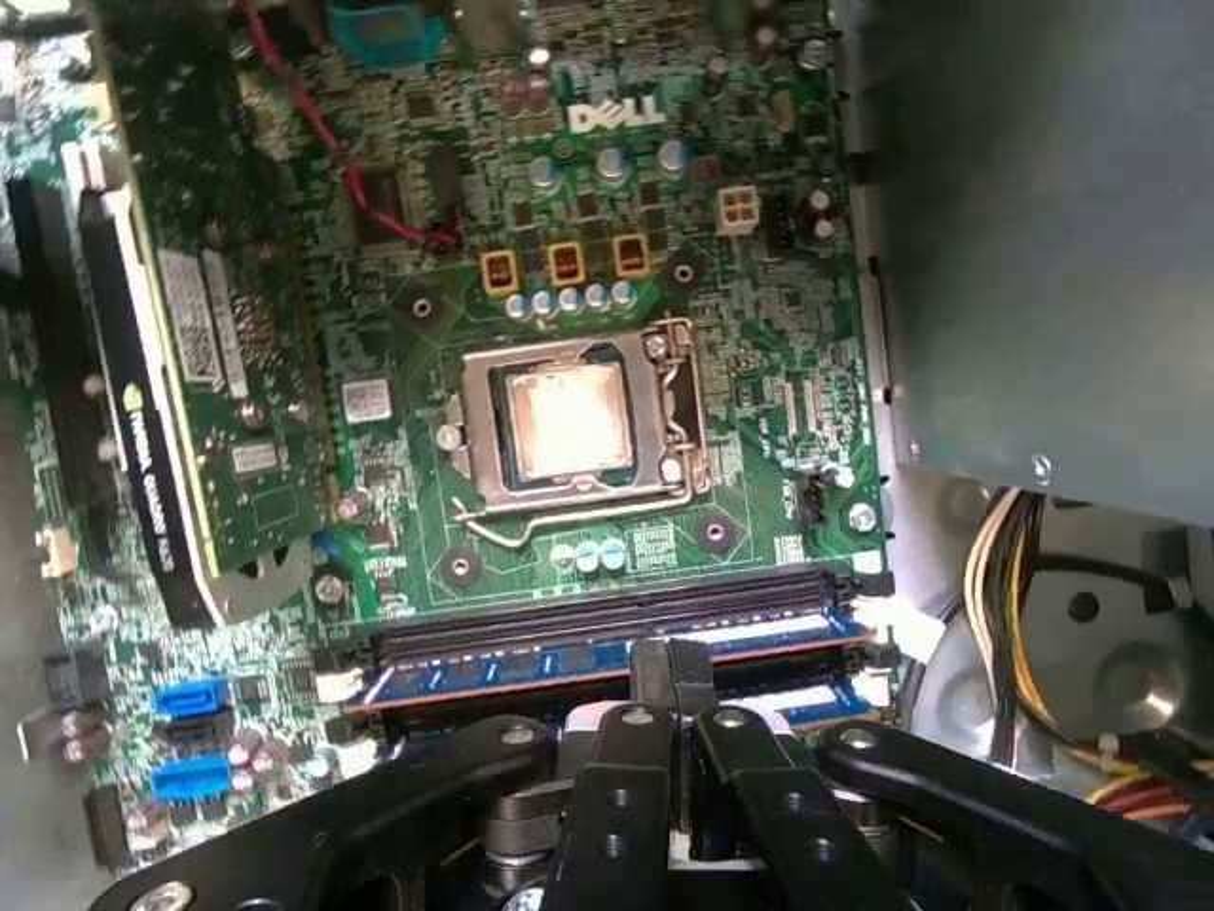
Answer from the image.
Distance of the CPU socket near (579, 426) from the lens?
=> Approx. 21.2 cm
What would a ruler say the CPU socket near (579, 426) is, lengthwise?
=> Approx. 7.4 cm
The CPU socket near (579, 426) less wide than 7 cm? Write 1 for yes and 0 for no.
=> 1
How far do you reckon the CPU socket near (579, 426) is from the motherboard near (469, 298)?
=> Approx. 4.8 cm
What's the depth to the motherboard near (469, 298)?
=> Approx. 21.3 cm
